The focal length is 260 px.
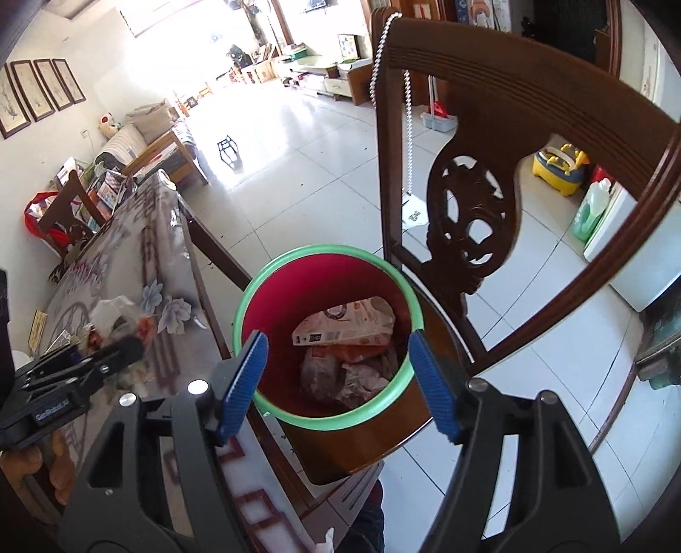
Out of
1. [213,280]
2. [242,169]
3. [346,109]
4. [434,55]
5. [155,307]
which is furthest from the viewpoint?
[346,109]

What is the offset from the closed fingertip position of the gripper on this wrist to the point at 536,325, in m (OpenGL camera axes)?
(0.222, -0.030, -0.099)

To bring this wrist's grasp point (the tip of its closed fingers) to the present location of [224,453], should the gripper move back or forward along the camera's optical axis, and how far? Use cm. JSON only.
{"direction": "forward", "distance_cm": 4.7}

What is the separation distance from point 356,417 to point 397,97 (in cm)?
43.0

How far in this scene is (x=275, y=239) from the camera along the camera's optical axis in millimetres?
1378

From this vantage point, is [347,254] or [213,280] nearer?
[347,254]

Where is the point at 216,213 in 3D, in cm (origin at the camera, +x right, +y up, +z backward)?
(-85.8, 37.4, -168.7)

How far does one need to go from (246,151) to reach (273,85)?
2.294m

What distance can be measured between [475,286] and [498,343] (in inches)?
3.79

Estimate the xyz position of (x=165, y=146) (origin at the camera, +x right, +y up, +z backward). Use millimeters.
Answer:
(-1431, 990, -1653)

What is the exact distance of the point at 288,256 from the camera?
1.227 feet

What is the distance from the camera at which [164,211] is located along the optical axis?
44.1 cm

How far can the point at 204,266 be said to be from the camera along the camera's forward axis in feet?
4.677

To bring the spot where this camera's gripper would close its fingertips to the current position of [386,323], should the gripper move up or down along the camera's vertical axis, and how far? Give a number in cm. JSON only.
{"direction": "down", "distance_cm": 5.0}

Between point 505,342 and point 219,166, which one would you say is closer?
point 505,342

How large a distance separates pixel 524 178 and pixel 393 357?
1.451 m

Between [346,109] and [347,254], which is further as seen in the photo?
[346,109]

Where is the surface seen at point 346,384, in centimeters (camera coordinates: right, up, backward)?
(1.3, -19.3, -39.8)

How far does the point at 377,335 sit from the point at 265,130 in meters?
2.552

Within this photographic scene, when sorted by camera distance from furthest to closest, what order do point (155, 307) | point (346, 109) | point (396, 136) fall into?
1. point (346, 109)
2. point (396, 136)
3. point (155, 307)

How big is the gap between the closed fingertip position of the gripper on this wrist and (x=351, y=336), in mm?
273

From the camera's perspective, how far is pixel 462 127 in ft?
0.837

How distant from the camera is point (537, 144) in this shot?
0.579ft

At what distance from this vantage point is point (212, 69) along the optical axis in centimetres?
341.7

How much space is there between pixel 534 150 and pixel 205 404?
0.305 m

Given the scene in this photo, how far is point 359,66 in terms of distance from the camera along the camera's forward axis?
185.9cm

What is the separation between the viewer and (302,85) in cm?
264.3
